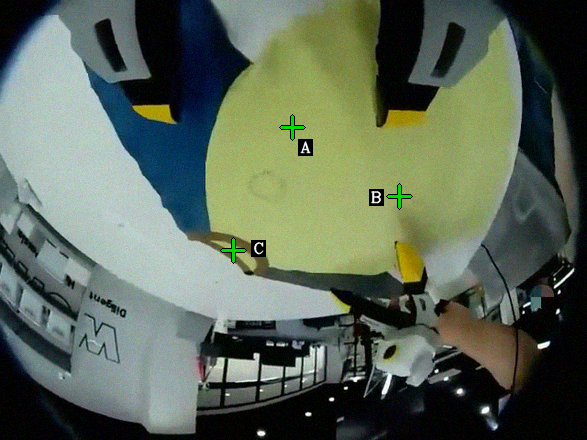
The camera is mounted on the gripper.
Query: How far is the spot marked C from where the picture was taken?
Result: Roughly 26.4 cm.
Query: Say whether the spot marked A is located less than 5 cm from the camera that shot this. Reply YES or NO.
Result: NO
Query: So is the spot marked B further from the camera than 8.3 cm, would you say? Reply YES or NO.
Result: YES
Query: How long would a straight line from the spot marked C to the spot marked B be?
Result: 22.2 cm or so.
